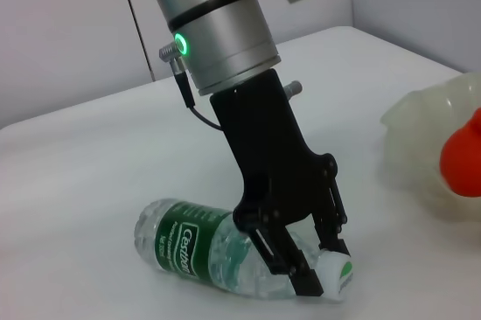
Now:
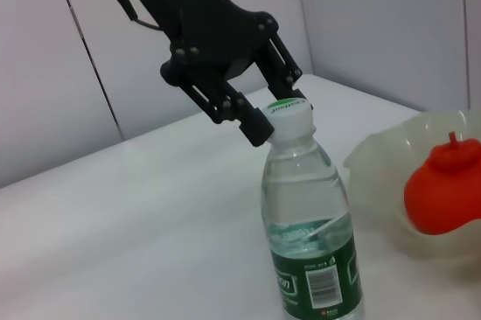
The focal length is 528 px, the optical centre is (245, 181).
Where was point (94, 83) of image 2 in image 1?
[129, 20]
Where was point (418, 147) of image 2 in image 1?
[460, 107]
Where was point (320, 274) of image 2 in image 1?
moved
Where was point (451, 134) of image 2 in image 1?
out of view
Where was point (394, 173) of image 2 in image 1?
[432, 133]
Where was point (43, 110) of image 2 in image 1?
[77, 44]
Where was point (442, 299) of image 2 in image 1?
[470, 261]
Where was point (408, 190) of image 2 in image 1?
[446, 150]
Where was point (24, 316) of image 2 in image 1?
[55, 244]
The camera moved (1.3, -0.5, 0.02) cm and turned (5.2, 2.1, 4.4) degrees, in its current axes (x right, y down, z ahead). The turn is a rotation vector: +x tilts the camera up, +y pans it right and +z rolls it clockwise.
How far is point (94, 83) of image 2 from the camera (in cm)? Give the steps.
Match in image 1: (129, 20)
Lens distortion: small
Without the rotation = (129, 20) rotated by (-5.2, -2.1, -4.4) degrees = (101, 80)
Shift in x = 101 - 94 = 7 px, too small to triangulate
Depth ~ 83.9 cm
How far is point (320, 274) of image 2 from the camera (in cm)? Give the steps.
Match in image 1: it moved, so can't triangulate
Depth ~ 35.7 cm
